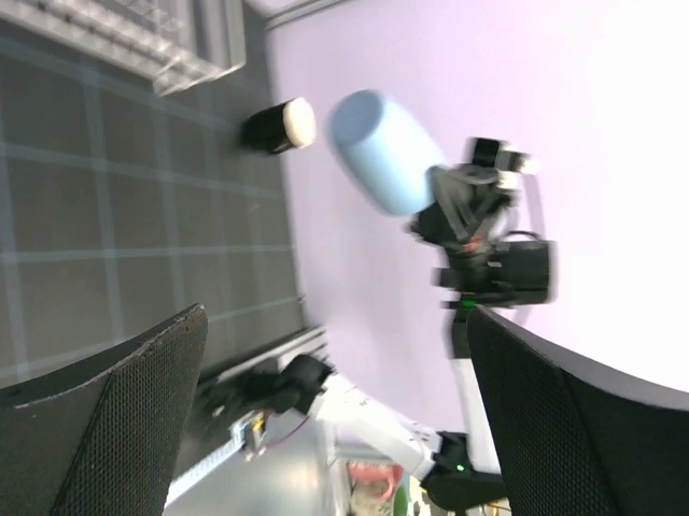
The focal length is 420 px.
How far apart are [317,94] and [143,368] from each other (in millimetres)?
955

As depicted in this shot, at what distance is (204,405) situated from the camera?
0.613 metres

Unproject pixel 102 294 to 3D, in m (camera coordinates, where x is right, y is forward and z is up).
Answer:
(-0.287, 0.497, -0.040)

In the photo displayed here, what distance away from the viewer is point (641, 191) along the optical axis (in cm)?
73.9

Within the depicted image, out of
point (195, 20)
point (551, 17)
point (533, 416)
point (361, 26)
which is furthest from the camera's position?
point (361, 26)

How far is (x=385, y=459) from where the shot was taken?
94.2cm

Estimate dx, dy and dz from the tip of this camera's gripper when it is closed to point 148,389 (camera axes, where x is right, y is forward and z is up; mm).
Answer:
(-45, -47, -13)

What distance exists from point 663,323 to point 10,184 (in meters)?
0.972

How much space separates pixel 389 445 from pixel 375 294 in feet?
1.258

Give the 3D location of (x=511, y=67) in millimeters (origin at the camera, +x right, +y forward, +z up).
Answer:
(320, 807, 373)

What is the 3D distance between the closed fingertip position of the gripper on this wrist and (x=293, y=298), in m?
0.766

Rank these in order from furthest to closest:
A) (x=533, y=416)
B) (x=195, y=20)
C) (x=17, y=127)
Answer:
(x=195, y=20) > (x=17, y=127) > (x=533, y=416)

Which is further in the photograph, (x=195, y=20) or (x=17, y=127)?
(x=195, y=20)

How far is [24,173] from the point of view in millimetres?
432

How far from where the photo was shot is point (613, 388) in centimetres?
7.5

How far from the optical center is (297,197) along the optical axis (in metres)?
0.983

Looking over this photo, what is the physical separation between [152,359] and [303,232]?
2.879 feet

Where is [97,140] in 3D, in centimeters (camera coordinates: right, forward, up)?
(-30.4, 51.3, 14.7)

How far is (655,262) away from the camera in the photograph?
738 millimetres

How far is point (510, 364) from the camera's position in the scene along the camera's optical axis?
110 mm

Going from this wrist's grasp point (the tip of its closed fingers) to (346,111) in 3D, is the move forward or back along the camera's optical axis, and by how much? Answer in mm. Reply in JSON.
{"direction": "forward", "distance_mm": 187}

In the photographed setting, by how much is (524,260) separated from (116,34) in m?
0.505

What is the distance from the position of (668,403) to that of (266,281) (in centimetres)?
78.0

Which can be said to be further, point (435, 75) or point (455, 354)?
point (435, 75)

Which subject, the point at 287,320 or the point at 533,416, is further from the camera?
the point at 287,320

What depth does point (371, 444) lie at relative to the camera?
2.045 feet

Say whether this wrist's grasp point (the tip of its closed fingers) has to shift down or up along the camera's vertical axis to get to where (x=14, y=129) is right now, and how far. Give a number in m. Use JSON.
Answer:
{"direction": "up", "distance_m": 0.152}
